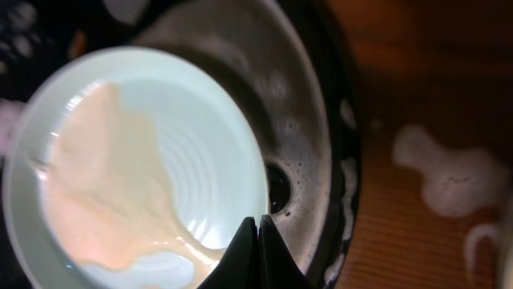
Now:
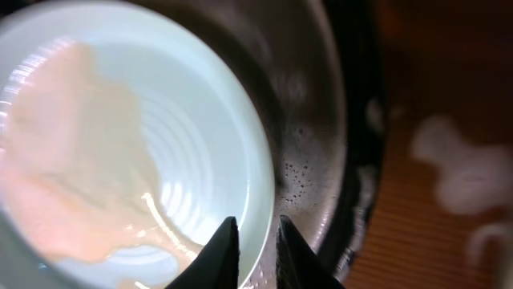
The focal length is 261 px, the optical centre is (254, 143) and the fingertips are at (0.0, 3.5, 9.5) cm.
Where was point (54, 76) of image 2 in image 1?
[90, 112]
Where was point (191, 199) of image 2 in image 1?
[200, 209]
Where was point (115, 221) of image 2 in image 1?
[138, 229]
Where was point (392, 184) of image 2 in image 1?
[378, 188]
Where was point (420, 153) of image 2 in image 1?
[401, 159]
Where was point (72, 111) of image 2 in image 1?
[107, 141]
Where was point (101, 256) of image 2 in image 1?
[126, 263]
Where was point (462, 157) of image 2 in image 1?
[441, 162]
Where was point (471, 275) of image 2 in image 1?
[469, 279]
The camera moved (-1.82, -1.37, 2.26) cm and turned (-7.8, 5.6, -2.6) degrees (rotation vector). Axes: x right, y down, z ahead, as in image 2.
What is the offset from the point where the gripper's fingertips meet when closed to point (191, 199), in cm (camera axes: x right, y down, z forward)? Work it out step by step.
Match in image 1: (200, 209)
Lens distortion: small
Corrected for the turn = (200, 209) rotated by (7.8, -5.6, 2.6) degrees = (172, 170)
Parallax in y = 170 − 199 = -29 px
Pixels from centre = 170 − 143 = 27 px
Depth = (focal length × move down − pixels from centre × move ahead) ÷ parallax = (261 × (-1.37) − 27 × 2.26) ÷ (-29) = (-357.57 − 61.02) ÷ (-29) = -418.59 ÷ (-29) = 14.4 cm
Right of the camera = (x − centre x) × depth ÷ focal length = (191 − 254) × 14.4 ÷ 261 = -3.5 cm
Down from the camera = (y − centre y) × depth ÷ focal length = (199 − 143) × 14.4 ÷ 261 = 3.1 cm
Offset = (right, down, depth) − fingertips = (-3.5, 3.1, 14.4) − (0.0, 3.5, 9.5) = (-3.5, -0.4, 4.9) cm
Between the fingers? no
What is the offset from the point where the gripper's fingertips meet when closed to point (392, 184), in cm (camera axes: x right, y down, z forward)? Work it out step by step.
Match in image 1: (378, 188)
Lens distortion: small
Corrected for the turn = (378, 188) rotated by (7.8, -5.6, 2.6) degrees = (345, 156)
Parallax in x = 345 − 392 = -47 px
Pixels from centre = 345 − 254 = 91 px
Depth = (focal length × move right − pixels from centre × move ahead) ÷ parallax = (261 × (-1.82) − 91 × 2.26) ÷ (-47) = (-475.02 − 205.66) ÷ (-47) = -680.68 ÷ (-47) = 14.5 cm
Right of the camera = (x − centre x) × depth ÷ focal length = (392 − 254) × 14.5 ÷ 261 = 7.7 cm
Down from the camera = (y − centre y) × depth ÷ focal length = (184 − 143) × 14.5 ÷ 261 = 2.3 cm
Offset = (right, down, depth) − fingertips = (7.7, 2.3, 14.5) − (0.0, 3.5, 9.5) = (7.7, -1.2, 5.0) cm
Between the fingers? no
